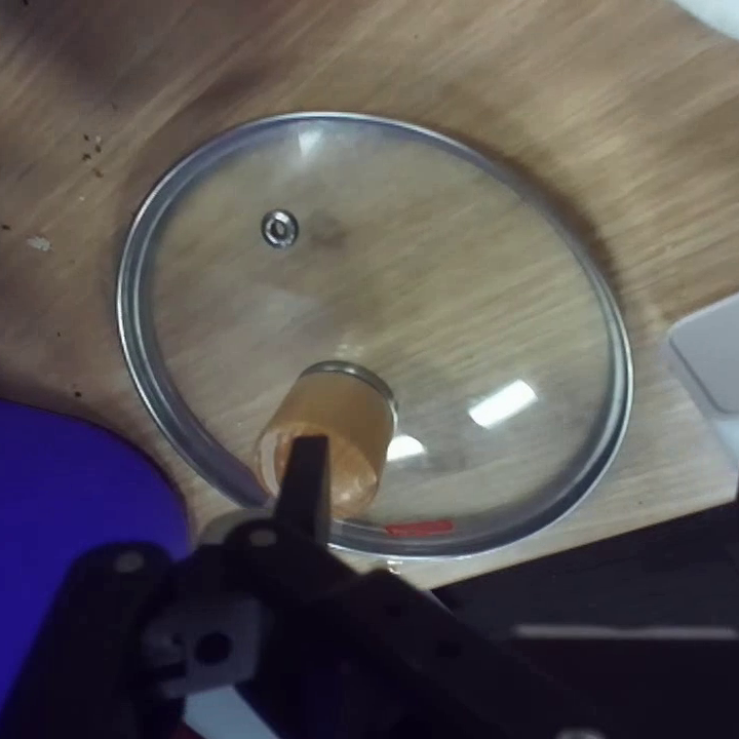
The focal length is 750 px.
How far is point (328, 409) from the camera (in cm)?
20.5
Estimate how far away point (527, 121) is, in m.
0.195
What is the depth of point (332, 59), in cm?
19.8
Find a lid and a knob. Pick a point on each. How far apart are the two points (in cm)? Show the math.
Lid: pixel (399, 288), depth: about 23.2 cm
Knob: pixel (348, 410), depth: about 20.8 cm
Difference across the image: about 3.9 cm
Depth difference = 23.2 - 20.8 = 2.4 cm
Distance = sqrt(difference across the image^2 + depth difference^2) = sqrt(3.9^2 + 2.4^2) = 4.6 cm
